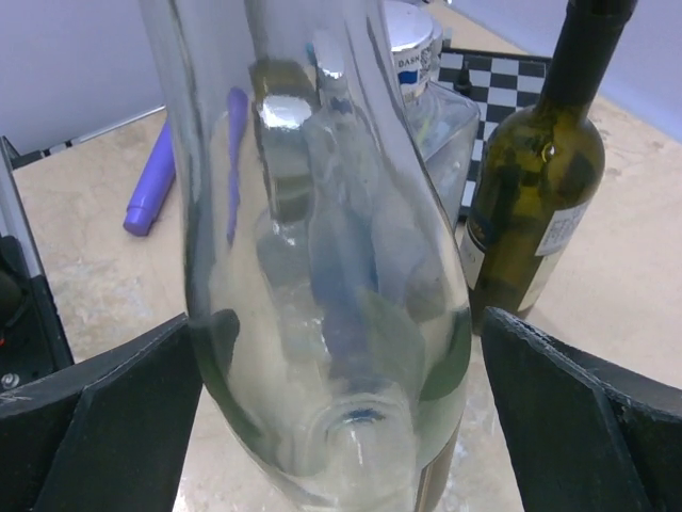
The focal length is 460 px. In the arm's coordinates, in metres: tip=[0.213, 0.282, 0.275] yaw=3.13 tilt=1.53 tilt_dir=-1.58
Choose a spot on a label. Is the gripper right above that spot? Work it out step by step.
Label: at (471, 250)
Spot straight below the gripper: (343, 344)
Gap right in the image ≈ 0.087 m
Gap up in the image ≈ 0.158 m
Image right, in the arm's axes = (cos(yaw), sin(yaw)) = (cos(3.13), sin(3.13)) = (-1.000, 0.012)
Image up, in the arm's axes = (-sin(yaw), cos(yaw)) = (-0.012, -1.000)
Move = gap right × image right + gap up × image up = 0.087 × (-1.000, 0.012) + 0.158 × (-0.012, -1.000) = (-0.089, -0.157) m
Goal = tip + move = (0.213, 0.282) + (-0.089, -0.157) = (0.124, 0.125) m
Distance to move = √((-0.089)² + (-0.157)²) = 0.180 m
Lined up (within 0.02 m)? 0.180 ≥ 0.02, so no
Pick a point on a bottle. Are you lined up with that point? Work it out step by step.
Bottle: at (542, 155)
Spot straight below the gripper: (343, 344)
Gap right in the image ≈ 0.113 m
Gap up in the image ≈ 0.145 m
Image right, in the arm's axes = (cos(yaw), sin(yaw)) = (cos(3.13), sin(3.13)) = (-1.000, 0.012)
Image up, in the arm's axes = (-sin(yaw), cos(yaw)) = (-0.012, -1.000)
Move = gap right × image right + gap up × image up = 0.113 × (-1.000, 0.012) + 0.145 × (-0.012, -1.000) = (-0.115, -0.144) m
Goal = tip + move = (0.213, 0.282) + (-0.115, -0.144) = (0.098, 0.138) m
Distance to move = √((-0.115)² + (-0.144)²) = 0.184 m
Lined up (within 0.02 m)? 0.184 ≥ 0.02, so no
